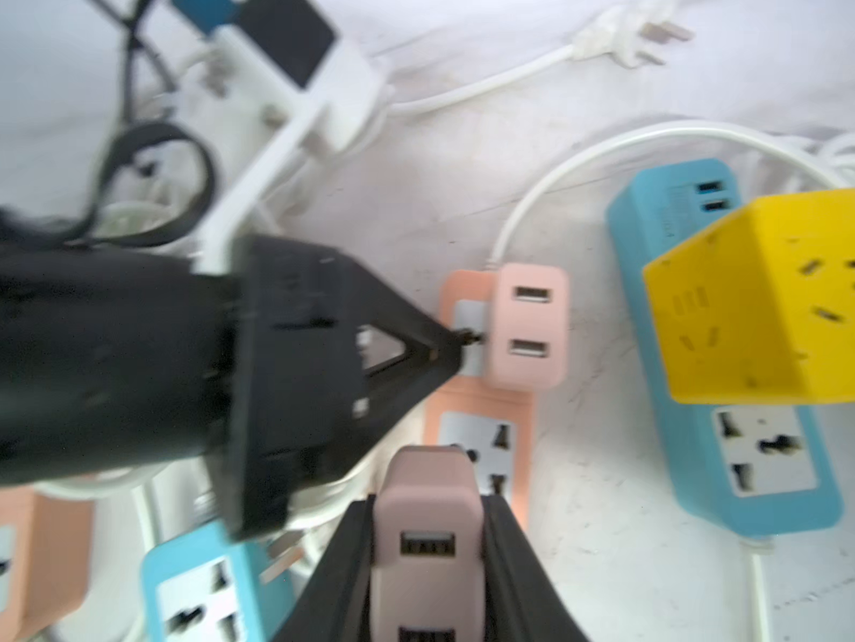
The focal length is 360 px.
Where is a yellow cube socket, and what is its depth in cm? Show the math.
Position in the image: (797, 300)
Endpoints: (789, 194), (809, 403)
Apparent size = √((809 - 789)² + (403 - 194)²) = 210 px
True size ≈ 6.0 cm
Distance from the camera = focal length · true size / apparent size = 360 · 6.0 / 210 = 10.3 cm
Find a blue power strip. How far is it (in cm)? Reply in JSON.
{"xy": [209, 600], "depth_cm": 15.5}
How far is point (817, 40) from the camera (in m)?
0.23
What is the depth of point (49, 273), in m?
0.08
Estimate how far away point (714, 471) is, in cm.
15.4
